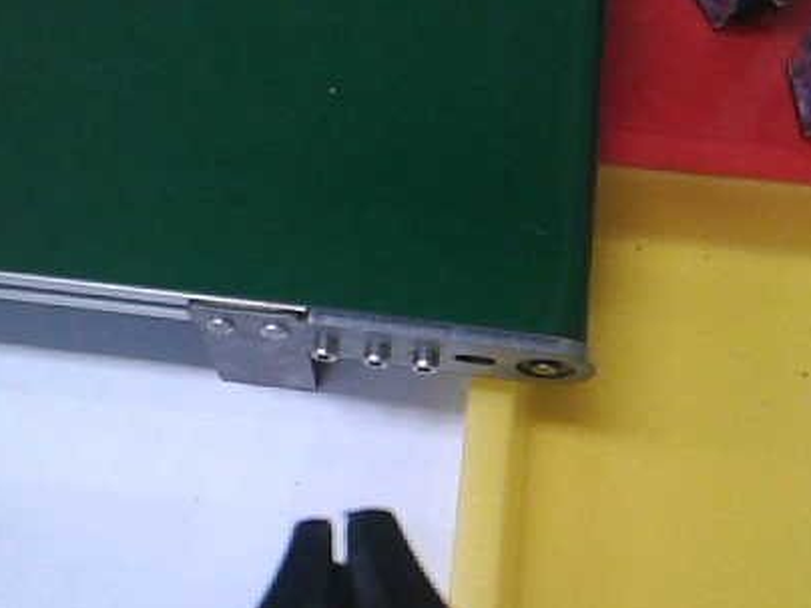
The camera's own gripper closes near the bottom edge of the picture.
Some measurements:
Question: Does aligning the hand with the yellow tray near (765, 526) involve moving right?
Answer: Yes.

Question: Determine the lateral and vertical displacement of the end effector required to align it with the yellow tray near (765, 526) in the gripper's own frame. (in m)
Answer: 0.131 metres right; 0.099 metres down.

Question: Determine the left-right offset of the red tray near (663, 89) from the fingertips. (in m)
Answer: 0.117 metres right.

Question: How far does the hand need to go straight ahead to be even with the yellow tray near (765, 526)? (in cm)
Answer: 17.4 centimetres.

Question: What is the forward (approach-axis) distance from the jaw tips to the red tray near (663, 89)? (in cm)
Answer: 28.1 centimetres.

